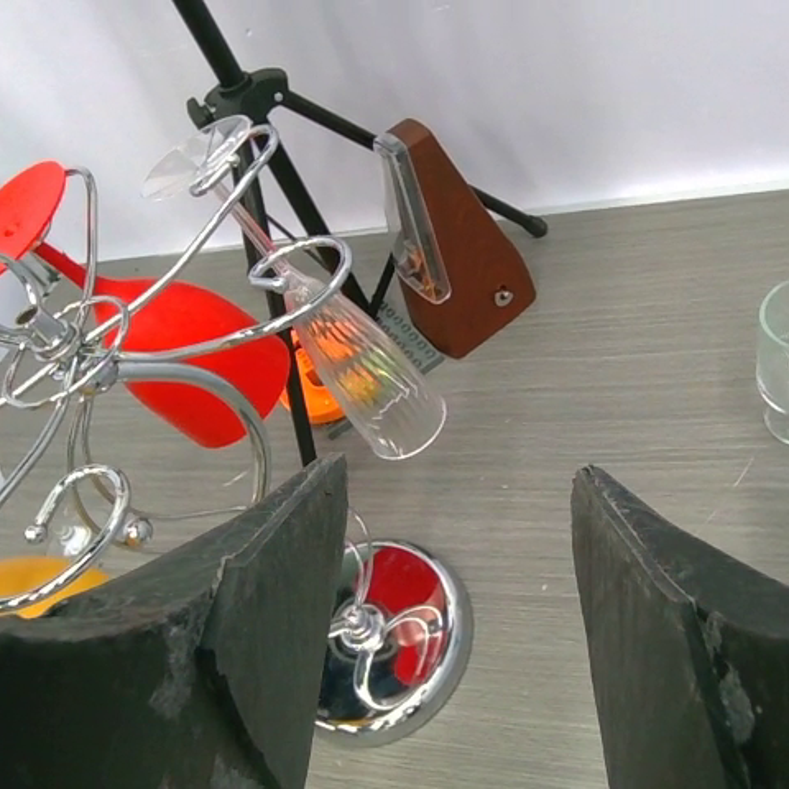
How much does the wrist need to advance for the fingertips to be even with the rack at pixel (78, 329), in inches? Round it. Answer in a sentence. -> The gripper's remaining advance to be level with the rack at pixel (78, 329) is 4in.
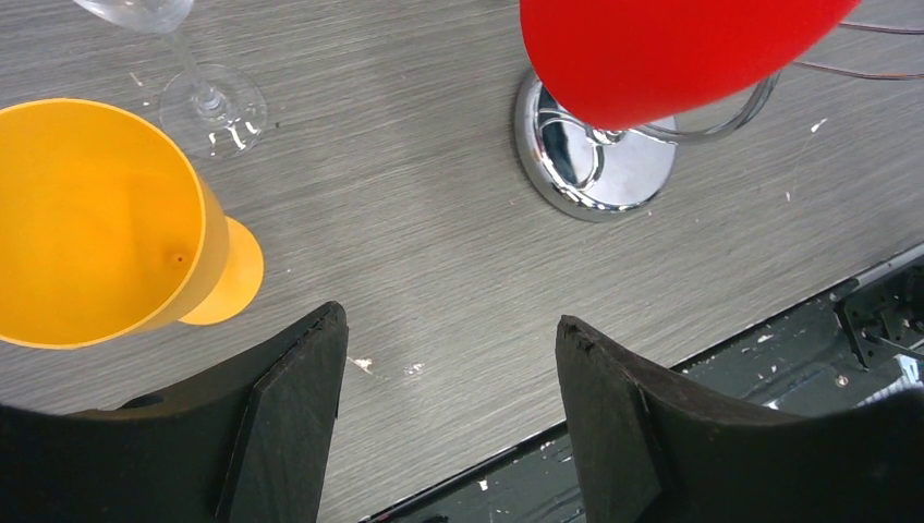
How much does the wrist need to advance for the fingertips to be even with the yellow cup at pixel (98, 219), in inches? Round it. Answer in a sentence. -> The gripper's remaining advance to be level with the yellow cup at pixel (98, 219) is 3in.
